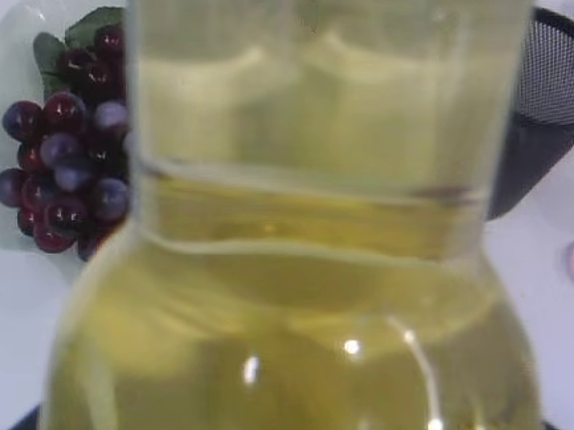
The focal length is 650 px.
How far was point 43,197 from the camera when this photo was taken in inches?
11.62

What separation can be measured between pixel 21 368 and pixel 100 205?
0.101 metres

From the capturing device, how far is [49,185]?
296 mm

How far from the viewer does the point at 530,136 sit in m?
0.330

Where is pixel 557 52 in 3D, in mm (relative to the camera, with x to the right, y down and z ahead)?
(148, -89, 365)

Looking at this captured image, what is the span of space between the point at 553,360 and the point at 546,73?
0.160 meters

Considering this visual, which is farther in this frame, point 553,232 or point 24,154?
point 553,232

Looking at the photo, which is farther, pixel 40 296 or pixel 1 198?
pixel 40 296

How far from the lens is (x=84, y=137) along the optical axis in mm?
305

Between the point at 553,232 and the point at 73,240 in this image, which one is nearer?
the point at 73,240

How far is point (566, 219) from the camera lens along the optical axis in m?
0.417

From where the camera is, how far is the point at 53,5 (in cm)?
36.8

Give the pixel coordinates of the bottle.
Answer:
[293, 355]

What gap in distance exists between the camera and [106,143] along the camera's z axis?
0.308 m

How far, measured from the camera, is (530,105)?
1.272 ft

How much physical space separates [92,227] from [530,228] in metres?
0.266

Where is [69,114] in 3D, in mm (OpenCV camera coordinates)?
(-101, -47, 301)

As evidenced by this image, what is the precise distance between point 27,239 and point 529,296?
0.943 feet
